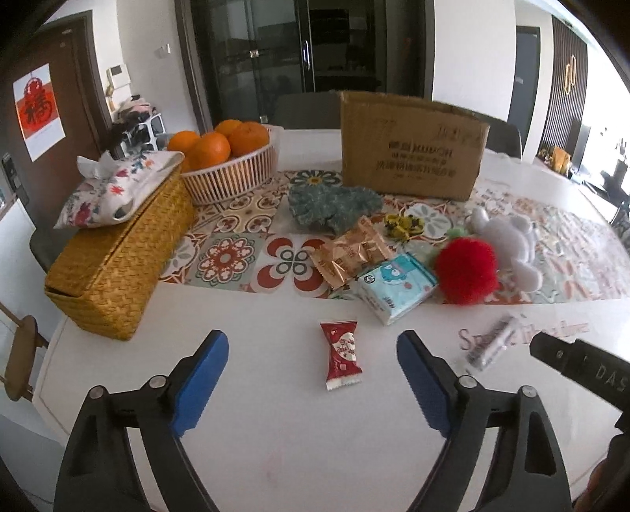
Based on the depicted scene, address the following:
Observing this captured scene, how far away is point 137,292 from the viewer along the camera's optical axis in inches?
9.47

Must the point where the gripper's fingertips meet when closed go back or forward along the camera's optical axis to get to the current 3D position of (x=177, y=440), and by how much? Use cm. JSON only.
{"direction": "back", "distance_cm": 8.4}

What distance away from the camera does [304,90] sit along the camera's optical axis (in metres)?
1.253

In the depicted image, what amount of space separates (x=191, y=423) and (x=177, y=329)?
0.673 ft

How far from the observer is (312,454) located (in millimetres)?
153

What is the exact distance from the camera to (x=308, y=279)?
10.74 inches

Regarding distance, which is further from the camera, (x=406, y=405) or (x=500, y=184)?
(x=500, y=184)

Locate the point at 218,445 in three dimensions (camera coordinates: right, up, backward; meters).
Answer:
(-0.081, -0.154, -0.156)

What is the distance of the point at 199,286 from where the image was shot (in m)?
0.277

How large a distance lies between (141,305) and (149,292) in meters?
0.022

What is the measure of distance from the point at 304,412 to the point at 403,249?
0.730 ft

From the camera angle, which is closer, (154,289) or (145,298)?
(145,298)

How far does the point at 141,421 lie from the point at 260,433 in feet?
0.494

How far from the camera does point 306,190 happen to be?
1.102ft

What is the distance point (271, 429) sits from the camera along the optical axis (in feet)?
0.552

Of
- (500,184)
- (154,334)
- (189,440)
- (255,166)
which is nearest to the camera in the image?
(189,440)

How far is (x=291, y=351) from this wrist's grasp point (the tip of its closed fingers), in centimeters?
9.9

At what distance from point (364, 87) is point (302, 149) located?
51.70 inches

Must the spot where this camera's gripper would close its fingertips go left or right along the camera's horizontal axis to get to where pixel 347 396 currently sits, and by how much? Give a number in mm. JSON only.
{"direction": "right", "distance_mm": 30}

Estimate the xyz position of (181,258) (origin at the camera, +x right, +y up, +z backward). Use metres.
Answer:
(-0.188, 0.014, -0.313)

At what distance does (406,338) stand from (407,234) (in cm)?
22.3

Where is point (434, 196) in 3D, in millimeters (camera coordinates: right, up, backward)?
(210, 122, -364)

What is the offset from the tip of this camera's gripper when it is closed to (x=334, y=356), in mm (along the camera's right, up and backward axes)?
(19, -40, -64)

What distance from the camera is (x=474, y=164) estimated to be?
299mm

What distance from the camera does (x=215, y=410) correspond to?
0.585ft

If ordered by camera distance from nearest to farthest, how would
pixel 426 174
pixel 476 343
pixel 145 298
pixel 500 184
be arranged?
1. pixel 476 343
2. pixel 145 298
3. pixel 426 174
4. pixel 500 184
